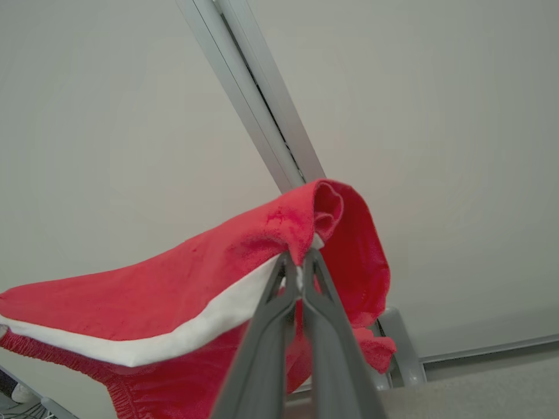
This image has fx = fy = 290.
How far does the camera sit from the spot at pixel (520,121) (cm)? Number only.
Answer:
20.8
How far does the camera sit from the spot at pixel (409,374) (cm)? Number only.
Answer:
32.3
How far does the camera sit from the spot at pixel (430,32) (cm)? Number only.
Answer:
20.6
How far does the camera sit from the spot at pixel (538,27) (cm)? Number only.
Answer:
18.2
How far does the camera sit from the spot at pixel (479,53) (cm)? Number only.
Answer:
20.0
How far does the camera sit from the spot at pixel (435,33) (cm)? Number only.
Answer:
20.5
